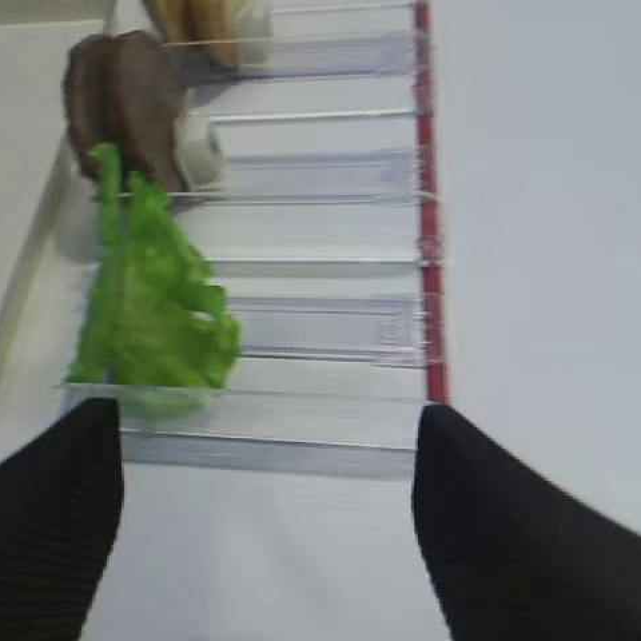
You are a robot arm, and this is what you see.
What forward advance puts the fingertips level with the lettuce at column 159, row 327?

Roughly 161 millimetres.

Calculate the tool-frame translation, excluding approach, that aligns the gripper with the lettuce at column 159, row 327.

Left 51 millimetres and down 50 millimetres.

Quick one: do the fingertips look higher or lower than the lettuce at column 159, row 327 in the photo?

Lower.

